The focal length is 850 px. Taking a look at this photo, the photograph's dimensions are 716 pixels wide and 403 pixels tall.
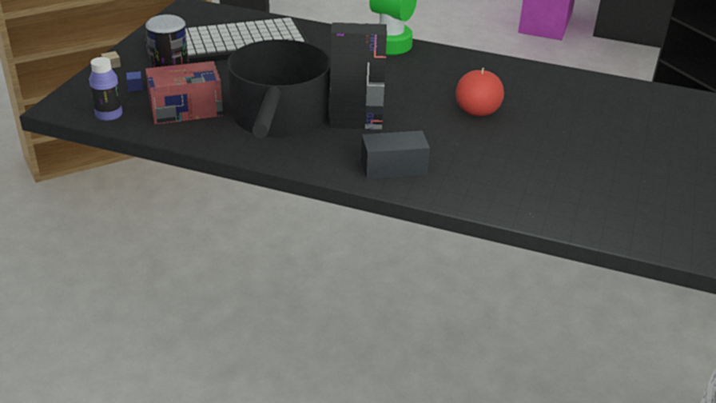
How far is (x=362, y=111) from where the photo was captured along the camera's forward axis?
1400 millimetres

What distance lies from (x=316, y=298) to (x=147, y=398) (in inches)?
20.01

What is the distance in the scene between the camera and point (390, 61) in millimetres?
1620

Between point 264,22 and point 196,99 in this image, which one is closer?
point 196,99

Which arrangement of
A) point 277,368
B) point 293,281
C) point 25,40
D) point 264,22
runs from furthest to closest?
point 25,40 → point 293,281 → point 277,368 → point 264,22

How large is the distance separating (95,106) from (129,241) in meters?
1.050

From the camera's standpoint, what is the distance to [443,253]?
2400mm

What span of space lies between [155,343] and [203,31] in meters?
0.824

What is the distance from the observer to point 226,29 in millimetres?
1671

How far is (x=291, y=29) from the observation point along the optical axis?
1.683 m

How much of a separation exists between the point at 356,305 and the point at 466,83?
939 millimetres

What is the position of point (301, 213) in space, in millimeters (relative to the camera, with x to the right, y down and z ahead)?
(-167, 37, 2529)

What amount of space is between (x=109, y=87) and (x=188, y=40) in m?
0.285

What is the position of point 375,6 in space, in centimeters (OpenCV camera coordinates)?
(3.2, -36.8, 161.1)

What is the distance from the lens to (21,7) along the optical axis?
7.636 ft

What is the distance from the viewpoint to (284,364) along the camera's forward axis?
2.046m

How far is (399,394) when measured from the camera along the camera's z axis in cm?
198.1

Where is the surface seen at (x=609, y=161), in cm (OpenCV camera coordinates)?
(40.2, -6.3, 136.3)

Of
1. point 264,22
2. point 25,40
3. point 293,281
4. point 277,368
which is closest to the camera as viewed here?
point 264,22

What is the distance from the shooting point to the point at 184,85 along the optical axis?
4.543ft

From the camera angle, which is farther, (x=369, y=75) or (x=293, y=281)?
(x=293, y=281)

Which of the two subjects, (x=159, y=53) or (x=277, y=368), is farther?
(x=277, y=368)

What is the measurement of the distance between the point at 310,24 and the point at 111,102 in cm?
50.2
